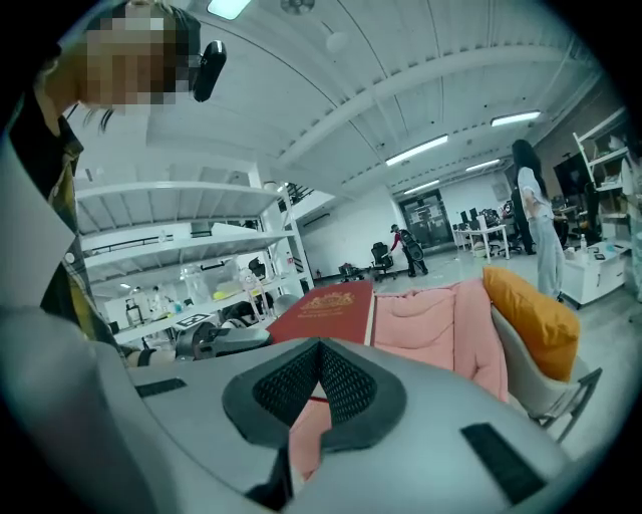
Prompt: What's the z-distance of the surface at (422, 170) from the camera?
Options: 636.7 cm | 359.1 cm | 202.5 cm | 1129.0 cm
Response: 359.1 cm

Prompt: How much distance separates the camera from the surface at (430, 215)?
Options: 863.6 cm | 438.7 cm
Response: 438.7 cm

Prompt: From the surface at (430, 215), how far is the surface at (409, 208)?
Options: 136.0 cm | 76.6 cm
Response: 76.6 cm

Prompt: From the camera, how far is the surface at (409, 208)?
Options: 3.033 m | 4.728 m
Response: 4.728 m

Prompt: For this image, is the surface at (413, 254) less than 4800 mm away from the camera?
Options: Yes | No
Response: Yes

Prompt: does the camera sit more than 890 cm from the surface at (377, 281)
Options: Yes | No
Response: No

